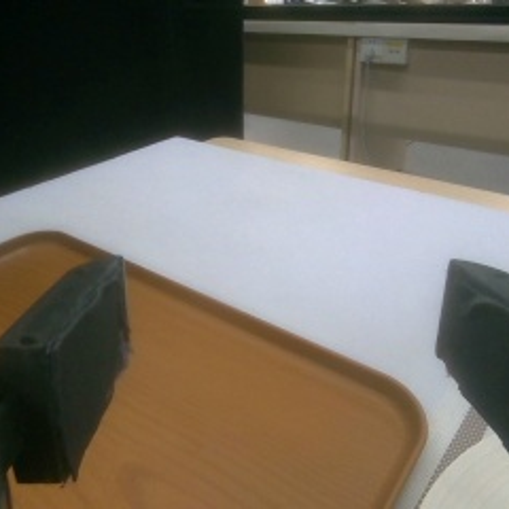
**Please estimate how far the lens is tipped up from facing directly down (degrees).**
60 degrees

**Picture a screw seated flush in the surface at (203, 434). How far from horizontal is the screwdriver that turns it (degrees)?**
89 degrees

